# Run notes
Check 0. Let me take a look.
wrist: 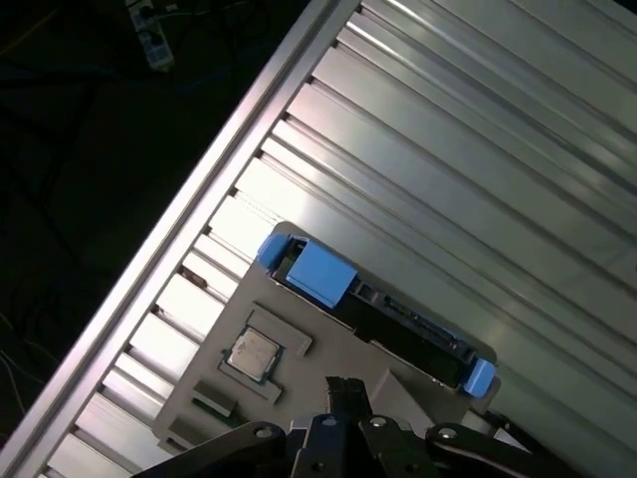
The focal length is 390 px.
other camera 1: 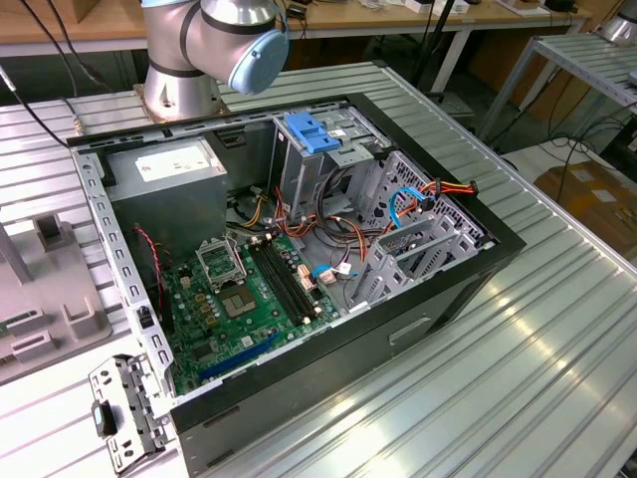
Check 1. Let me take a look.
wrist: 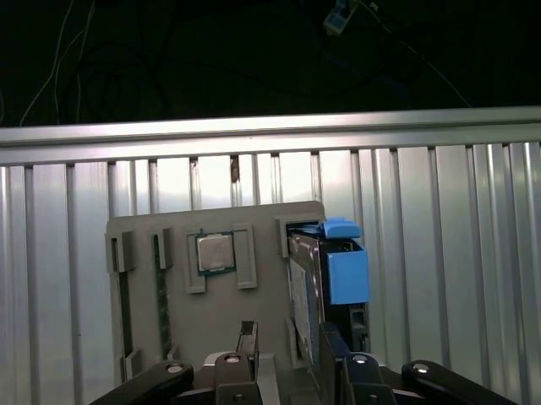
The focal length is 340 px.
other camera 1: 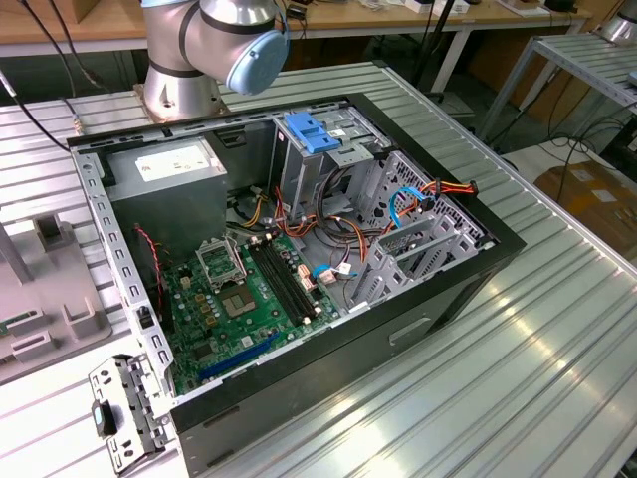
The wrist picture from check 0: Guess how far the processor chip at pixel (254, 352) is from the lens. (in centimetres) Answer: 31.5 centimeters
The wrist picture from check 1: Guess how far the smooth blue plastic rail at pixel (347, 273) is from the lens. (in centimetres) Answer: 16.7 centimeters
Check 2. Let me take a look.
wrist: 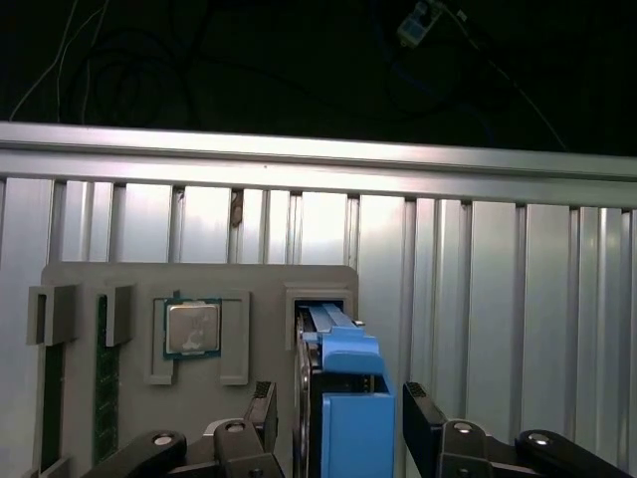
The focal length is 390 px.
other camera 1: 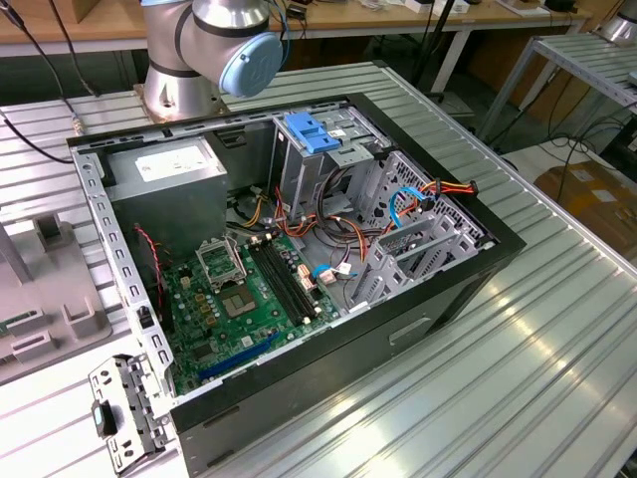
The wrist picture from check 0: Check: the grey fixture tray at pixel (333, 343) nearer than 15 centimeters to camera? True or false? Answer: false
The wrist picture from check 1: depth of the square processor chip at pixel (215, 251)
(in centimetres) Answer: 30.6 centimeters
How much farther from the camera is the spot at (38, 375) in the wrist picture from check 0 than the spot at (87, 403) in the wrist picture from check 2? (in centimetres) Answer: 87.3 centimeters
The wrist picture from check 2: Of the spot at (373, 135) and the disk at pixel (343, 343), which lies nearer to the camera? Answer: the disk at pixel (343, 343)
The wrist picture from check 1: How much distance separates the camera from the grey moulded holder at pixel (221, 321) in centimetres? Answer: 31.3 centimeters
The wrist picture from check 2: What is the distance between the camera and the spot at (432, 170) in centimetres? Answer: 27.6 centimeters
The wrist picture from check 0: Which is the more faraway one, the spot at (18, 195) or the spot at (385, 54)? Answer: the spot at (18, 195)
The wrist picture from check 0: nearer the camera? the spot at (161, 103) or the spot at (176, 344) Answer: the spot at (176, 344)
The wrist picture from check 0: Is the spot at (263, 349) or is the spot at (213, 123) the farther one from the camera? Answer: the spot at (213, 123)
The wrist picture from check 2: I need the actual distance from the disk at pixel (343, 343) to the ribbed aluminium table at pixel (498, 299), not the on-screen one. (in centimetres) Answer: 20.1 centimeters
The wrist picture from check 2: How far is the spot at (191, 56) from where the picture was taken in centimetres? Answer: 105.1 centimeters
